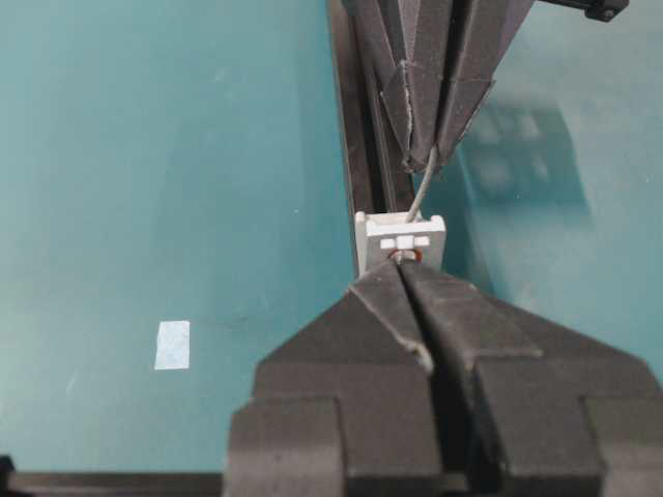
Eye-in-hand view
closer one (the spot at pixel [565, 114], the spot at pixel [499, 228]) = spot at pixel [499, 228]
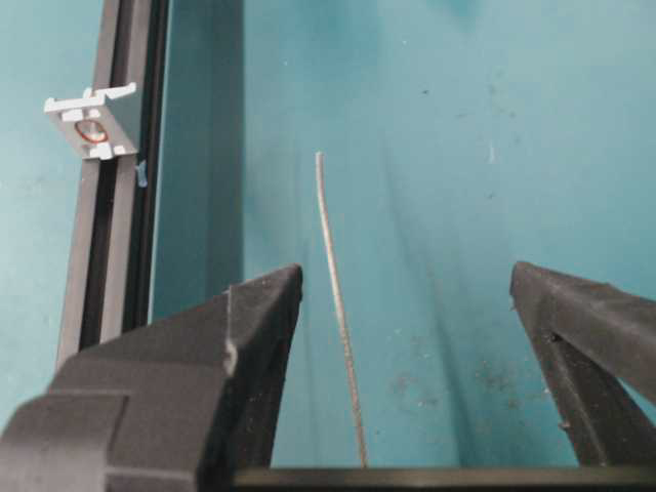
closer one (the spot at pixel [396, 420], the spot at pixel [194, 200]) = spot at pixel [396, 420]
